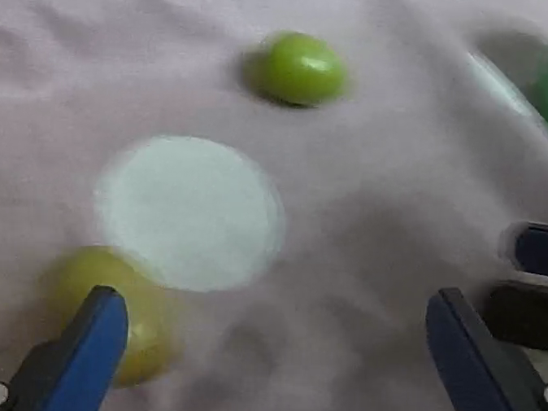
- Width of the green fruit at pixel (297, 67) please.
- That'd be about 35 mm.
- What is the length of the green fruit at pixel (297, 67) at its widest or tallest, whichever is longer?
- It comes to about 51 mm.
